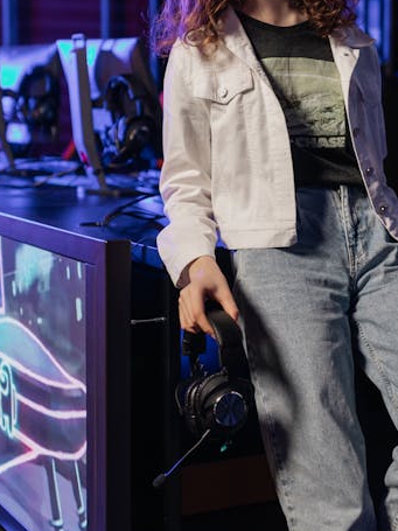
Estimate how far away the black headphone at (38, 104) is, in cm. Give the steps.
Edges: (53, 59), (52, 139)
True span across the view ≈ 24.6 cm
Apparent span = sqrt((53 - 52)^2 + (139 - 59)^2) = 80 px
Focal length ≈ 1180 px
Depth = focal length * true span / apparent span = 1180 * 24.6 / 80 = 362.9 cm
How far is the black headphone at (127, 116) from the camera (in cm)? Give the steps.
Edges: (129, 75), (129, 168)
True span across the view ≈ 24.2 cm
Apparent span = 168 - 75 = 93 px
Depth = focal length * true span / apparent span = 1180 * 24.2 / 93 = 307.1 cm
